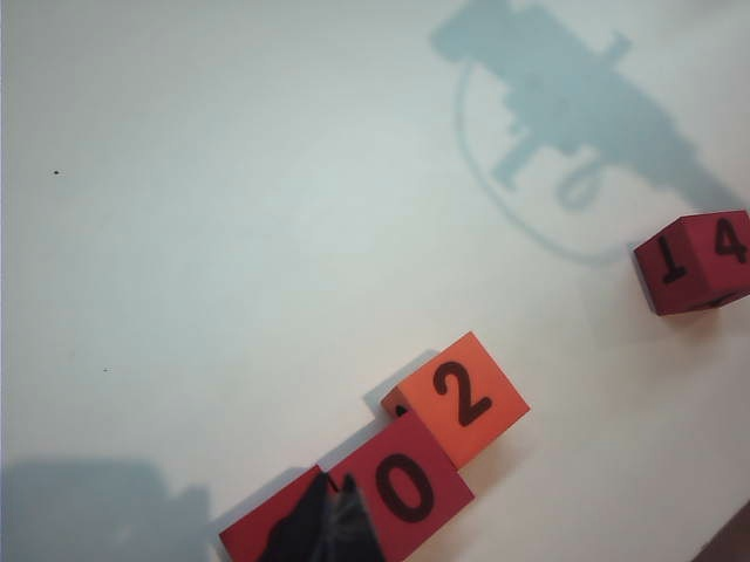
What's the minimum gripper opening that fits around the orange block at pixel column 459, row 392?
49 mm
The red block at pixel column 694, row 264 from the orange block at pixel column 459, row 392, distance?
176 mm
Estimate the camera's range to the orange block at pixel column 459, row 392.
268 mm
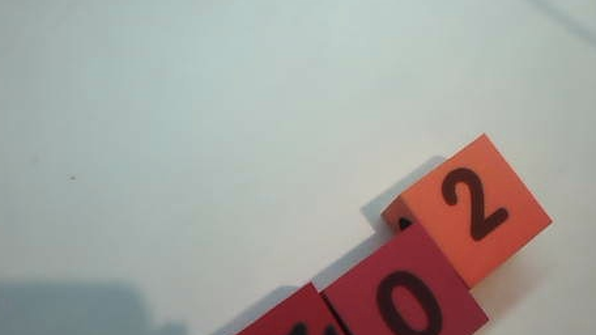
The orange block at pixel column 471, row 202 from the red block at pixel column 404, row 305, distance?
53 mm
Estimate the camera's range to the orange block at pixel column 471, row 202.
263 mm
